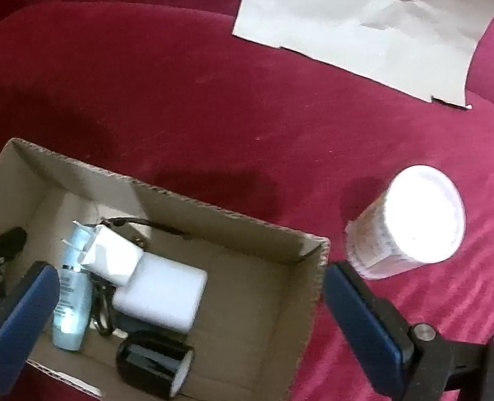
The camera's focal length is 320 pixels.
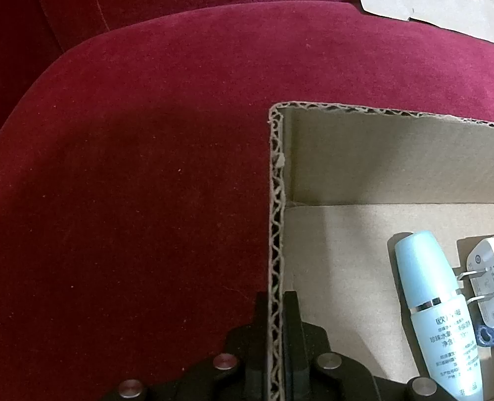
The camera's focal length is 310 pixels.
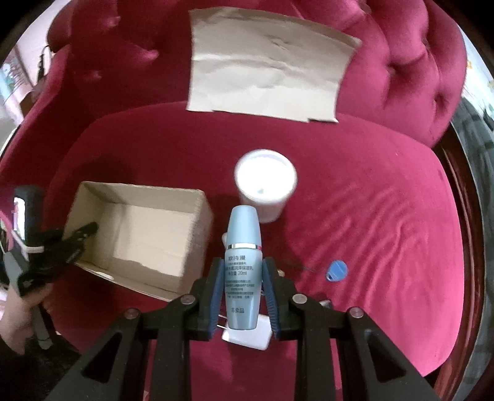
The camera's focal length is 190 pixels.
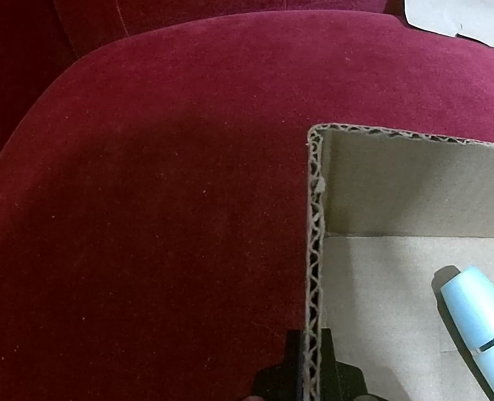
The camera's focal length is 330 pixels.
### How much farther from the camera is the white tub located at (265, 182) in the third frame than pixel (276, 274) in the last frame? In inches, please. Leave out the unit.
2.0

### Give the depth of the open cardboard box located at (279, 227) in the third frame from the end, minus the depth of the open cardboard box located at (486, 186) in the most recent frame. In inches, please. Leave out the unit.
-0.9

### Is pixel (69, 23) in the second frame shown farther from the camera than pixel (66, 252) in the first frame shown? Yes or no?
Yes

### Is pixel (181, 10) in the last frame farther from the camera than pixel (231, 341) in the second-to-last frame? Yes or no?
Yes

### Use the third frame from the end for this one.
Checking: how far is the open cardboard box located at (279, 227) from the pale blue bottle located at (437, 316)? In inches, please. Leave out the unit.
3.2

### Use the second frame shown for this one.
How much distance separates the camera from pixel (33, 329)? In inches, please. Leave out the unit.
5.2

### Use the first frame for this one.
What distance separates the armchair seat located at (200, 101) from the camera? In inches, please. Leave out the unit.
11.2

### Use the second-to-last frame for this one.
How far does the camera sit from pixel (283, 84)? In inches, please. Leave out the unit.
12.2

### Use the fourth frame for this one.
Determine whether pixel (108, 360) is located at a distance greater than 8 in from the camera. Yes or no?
No

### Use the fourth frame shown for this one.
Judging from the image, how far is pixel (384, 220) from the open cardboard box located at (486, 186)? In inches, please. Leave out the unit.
1.8

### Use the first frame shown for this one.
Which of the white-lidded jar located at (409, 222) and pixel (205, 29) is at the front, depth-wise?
white-lidded jar located at (409, 222)

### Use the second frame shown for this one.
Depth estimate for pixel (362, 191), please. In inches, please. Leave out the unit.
5.3

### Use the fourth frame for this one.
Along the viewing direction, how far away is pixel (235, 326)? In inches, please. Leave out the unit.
5.1

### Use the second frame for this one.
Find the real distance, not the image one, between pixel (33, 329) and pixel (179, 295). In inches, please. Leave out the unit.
3.8

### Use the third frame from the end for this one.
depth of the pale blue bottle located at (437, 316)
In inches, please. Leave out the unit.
3.9

